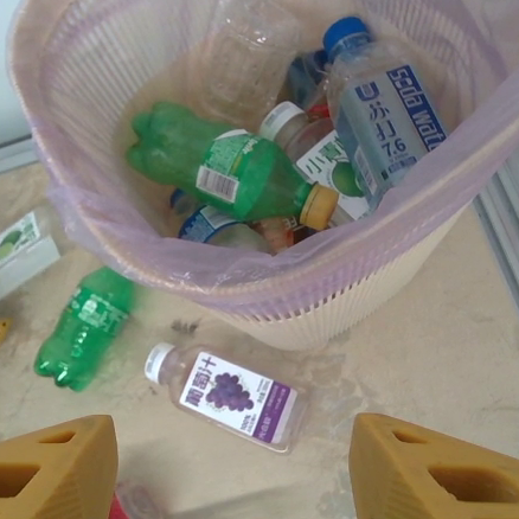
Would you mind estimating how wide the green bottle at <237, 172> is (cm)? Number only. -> 5.6
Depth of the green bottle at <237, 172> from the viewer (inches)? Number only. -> 12.5
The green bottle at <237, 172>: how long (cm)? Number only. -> 15.9
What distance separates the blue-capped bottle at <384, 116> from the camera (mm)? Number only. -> 297
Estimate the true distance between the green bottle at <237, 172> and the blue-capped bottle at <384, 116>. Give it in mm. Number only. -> 101
